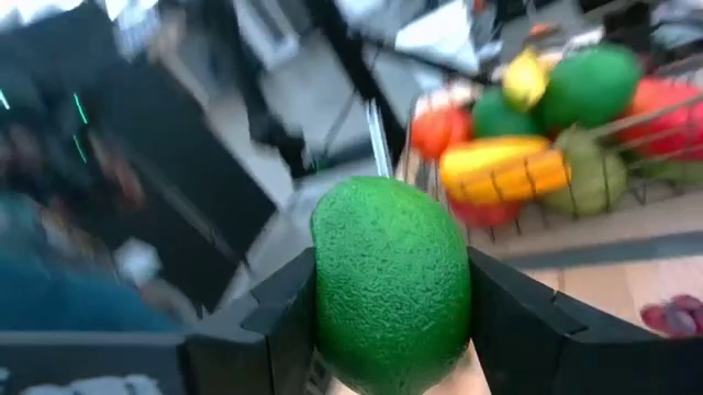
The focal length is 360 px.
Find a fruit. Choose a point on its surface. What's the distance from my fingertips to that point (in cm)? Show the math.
Where the fingertips would meet: pixel (387, 260), depth ≈ 10.9 cm
Fruit: pixel (594, 77), depth ≈ 29.5 cm
Ahead = object depth - fingertip depth = 29.5 - 10.9 = 18.6 cm
Right of the fingertips ≈ 19.2 cm
Down from the fingertips ≈ -12.1 cm
Distance = √(ahead² + right² + down²) = √(18.6² + 19.2² + (-12.1)²) = 29.3 cm
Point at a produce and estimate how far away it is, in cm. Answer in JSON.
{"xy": [599, 170], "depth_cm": 32.5}
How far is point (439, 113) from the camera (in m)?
0.40
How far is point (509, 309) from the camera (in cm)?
7.4
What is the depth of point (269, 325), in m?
0.06
